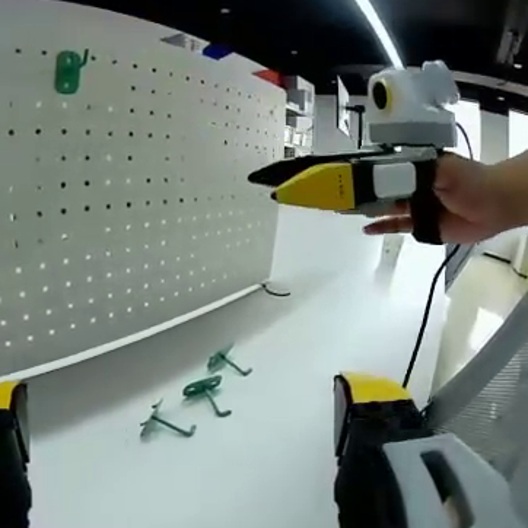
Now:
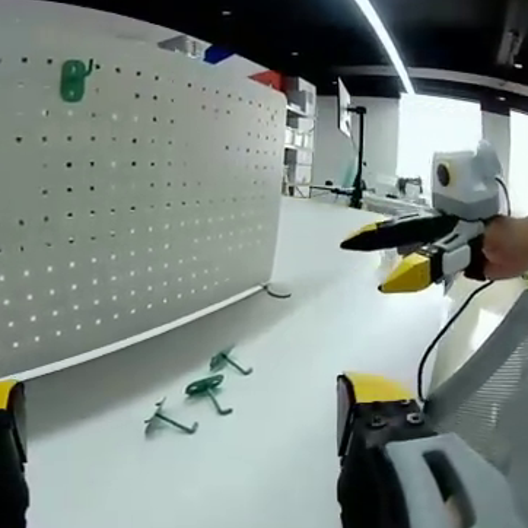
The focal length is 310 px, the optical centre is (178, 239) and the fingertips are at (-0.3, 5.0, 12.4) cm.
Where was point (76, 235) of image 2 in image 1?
[70, 231]
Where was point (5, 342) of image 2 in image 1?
out of view
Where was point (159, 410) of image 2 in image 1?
[155, 412]
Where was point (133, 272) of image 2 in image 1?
[129, 269]
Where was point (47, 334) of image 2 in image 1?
[40, 333]
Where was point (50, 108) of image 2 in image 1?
[44, 100]
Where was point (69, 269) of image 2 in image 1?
[63, 265]
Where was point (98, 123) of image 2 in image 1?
[93, 116]
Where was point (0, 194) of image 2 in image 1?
out of view
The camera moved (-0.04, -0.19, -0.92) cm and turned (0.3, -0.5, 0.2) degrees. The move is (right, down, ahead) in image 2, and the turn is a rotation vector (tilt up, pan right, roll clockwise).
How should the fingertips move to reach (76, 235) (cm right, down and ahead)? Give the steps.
In image 1: (70, 231)
Lens distortion: small
Corrected for the turn = (70, 231) rotated by (-0.3, 0.5, -0.2) degrees = (73, 233)
Shift in x = 73 - 76 = -3 px, too small to triangulate
Estimated depth: about 31.0 cm
Right of the camera: about -10.6 cm
Down from the camera: about -0.4 cm
Offset = (right, down, depth) - fingertips = (-10.6, -0.4, 31.0) - (-0.3, 5.0, 12.4) = (-10.3, -5.4, 18.6) cm
Between the fingers? no
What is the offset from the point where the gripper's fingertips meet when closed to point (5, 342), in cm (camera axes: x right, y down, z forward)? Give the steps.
In image 1: out of view, so can't triangulate
Estimated depth: about 27.7 cm
Right of the camera: about -18.4 cm
Down from the camera: about 10.9 cm
Offset = (right, down, depth) - fingertips = (-18.4, 10.9, 27.7) - (-0.3, 5.0, 12.4) = (-18.1, 5.9, 15.3) cm
Between the fingers? no
